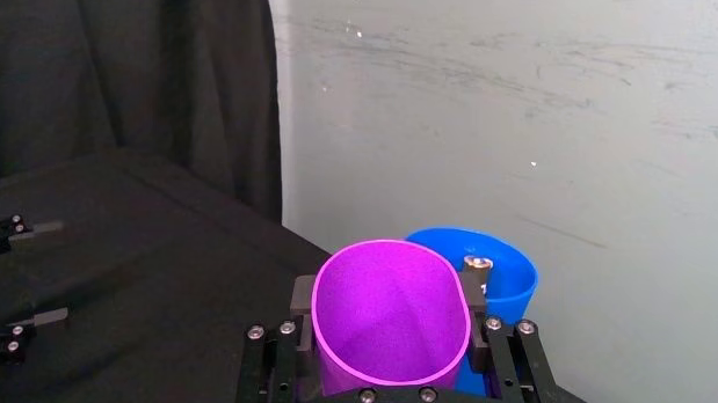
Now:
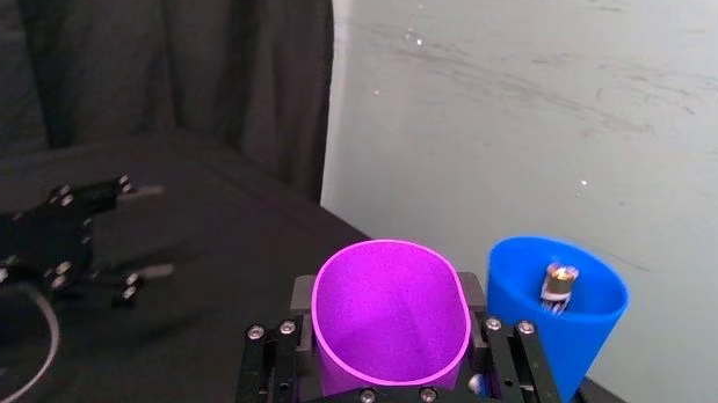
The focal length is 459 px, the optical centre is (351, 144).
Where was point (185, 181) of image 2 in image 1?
[121, 203]
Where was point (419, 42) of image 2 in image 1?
[359, 34]
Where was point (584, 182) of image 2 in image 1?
[533, 163]
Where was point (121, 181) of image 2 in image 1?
[14, 219]
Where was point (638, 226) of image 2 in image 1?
[590, 203]
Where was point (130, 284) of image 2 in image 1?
[16, 335]
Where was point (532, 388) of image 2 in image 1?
on the gripper
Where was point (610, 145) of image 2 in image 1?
[555, 123]
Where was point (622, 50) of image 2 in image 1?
[555, 25]
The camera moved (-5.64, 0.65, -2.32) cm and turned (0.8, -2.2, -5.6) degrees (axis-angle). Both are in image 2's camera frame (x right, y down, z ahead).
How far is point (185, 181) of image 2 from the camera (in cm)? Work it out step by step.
In image 1: (121, 203)
Lens distortion: small
Without the rotation = (121, 203) rotated by (-0.8, 2.2, 5.6) degrees = (137, 187)
Disparity in x = 137 - 185 = -48 px
Pixels from centre = 137 - 351 = -214 px
Depth = (focal length * move right - pixels from centre * move ahead) / disparity = (459 * (-5.64) - (-214) * (-2.32)) / (-48) = (-2588.76 - 496.48) / (-48) = -3085.24 / (-48) = 64.3 cm
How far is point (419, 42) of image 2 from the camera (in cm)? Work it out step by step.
In image 1: (359, 34)
Lens distortion: small
Without the rotation = (359, 34) rotated by (-0.8, 2.2, 5.6) degrees = (387, 43)
Disparity in x = 387 - 419 = -32 px
Pixels from centre = 387 - 351 = 36 px
Depth = (focal length * move right - pixels from centre * move ahead) / disparity = (459 * (-5.64) - 36 * (-2.32)) / (-32) = (-2588.76 - (-83.52)) / (-32) = -2505.24 / (-32) = 78.3 cm
